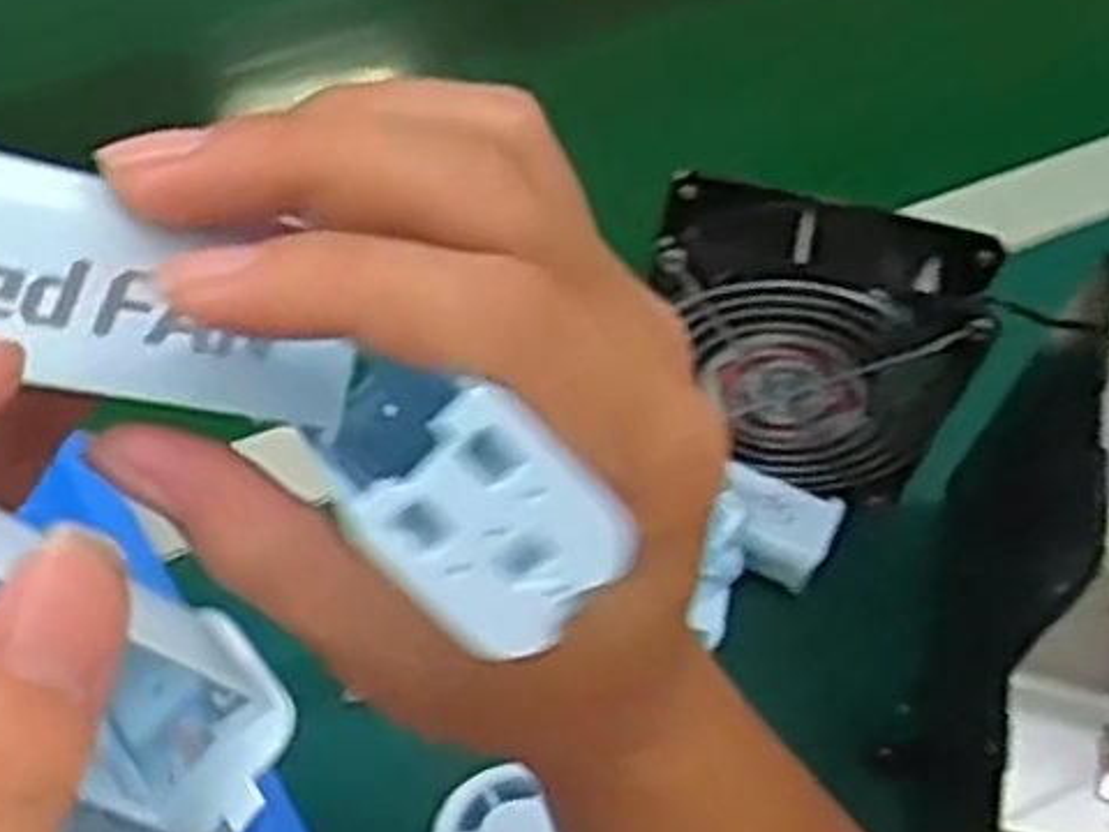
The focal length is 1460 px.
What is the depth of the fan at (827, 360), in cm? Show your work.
Edges: (651, 259), (994, 340)
Physical span: about 13.2 cm
Apparent span = sqrt((994 - 651)^2 + (340 - 259)^2) = 352 px
Depth = focal length * physical span / apparent span = 1460 * 13.2 / 352 = 54.8 cm
